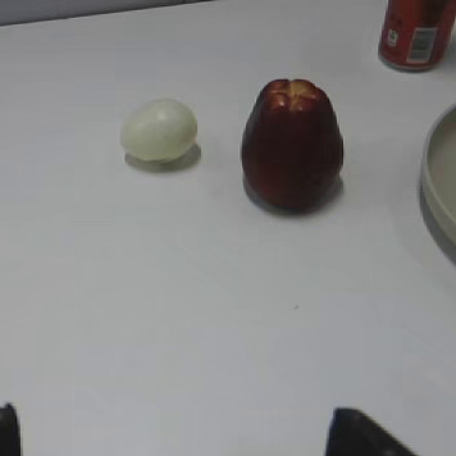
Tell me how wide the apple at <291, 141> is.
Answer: 6.1 cm
